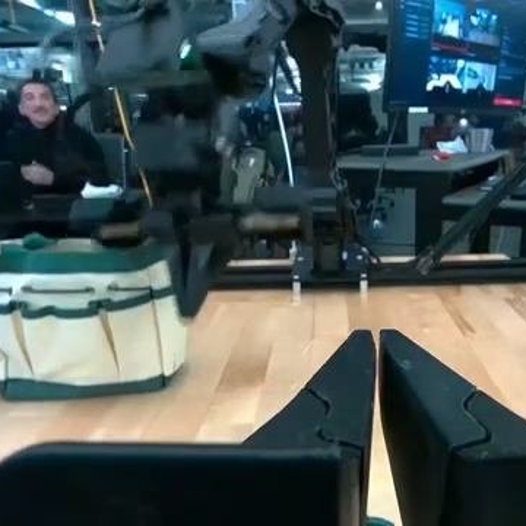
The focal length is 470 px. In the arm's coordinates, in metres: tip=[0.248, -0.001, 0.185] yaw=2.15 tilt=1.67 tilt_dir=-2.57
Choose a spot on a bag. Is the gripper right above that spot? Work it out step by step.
Bag: pixel (76, 333)
Where the gripper would land: below the image
Offset right in the image ≈ -0.239 m
Offset up in the image ≈ 0.296 m
Image right, in the arm's axes = (cos(yaw), sin(yaw)) = (cos(2.15), sin(2.15)) = (-0.547, 0.837)
Image up, in the arm's axes = (-sin(yaw), cos(yaw)) = (-0.837, -0.547)
Move = offset right × image right + offset up × image up = -0.239 × (-0.547, 0.837) + 0.296 × (-0.837, -0.547) = (-0.117, -0.362) m
Target = tip + move = (0.248, -0.001) + (-0.117, -0.362) = (0.131, -0.363) m
Length of the move = √((-0.117)² + (-0.362)²) = 0.380 m
Lined up (within 0.02 m)? 0.380 ≥ 0.02, so no
